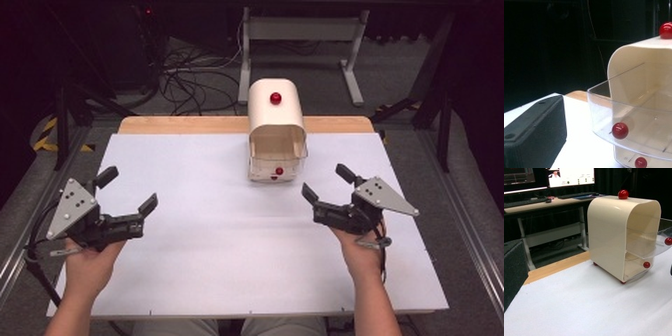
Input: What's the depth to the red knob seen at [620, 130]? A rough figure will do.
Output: 0.2 meters
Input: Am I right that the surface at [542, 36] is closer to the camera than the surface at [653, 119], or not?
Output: No
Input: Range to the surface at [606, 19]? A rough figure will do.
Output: 1.6 meters
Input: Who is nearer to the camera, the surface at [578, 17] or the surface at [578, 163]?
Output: The surface at [578, 163]
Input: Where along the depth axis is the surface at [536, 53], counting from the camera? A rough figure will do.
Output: 1.4 meters
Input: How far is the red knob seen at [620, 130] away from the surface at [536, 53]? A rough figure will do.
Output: 1.3 meters
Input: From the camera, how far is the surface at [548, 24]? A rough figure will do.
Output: 1.5 meters
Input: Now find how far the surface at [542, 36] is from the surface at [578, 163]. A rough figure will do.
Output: 1.2 meters
